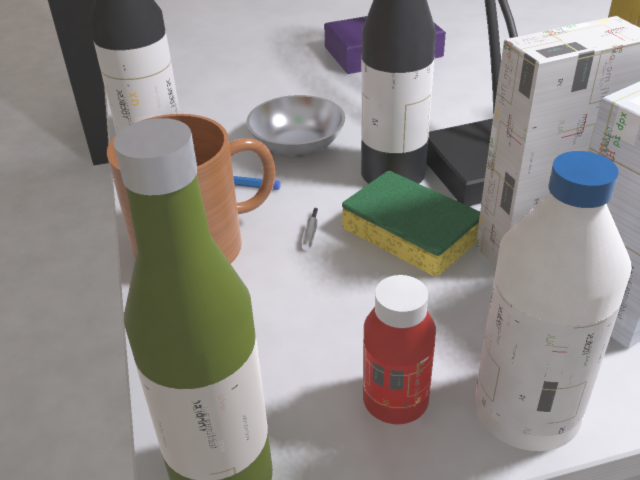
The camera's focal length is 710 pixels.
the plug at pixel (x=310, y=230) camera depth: 59 cm.
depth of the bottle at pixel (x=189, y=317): 31 cm.
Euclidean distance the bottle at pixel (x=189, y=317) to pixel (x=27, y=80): 236 cm.
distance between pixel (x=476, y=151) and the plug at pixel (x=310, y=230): 17 cm.
